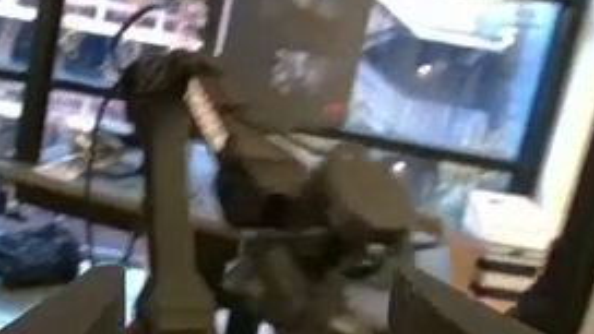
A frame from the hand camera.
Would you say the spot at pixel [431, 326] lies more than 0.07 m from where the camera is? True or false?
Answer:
True.
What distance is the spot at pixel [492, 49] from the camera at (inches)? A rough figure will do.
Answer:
138 in.
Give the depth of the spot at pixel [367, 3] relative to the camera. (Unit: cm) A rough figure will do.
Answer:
137 cm.
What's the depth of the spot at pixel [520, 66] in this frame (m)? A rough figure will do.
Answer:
3.53 m.
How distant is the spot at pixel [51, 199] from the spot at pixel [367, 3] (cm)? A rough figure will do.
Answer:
70 cm.
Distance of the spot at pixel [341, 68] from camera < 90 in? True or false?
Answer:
True.
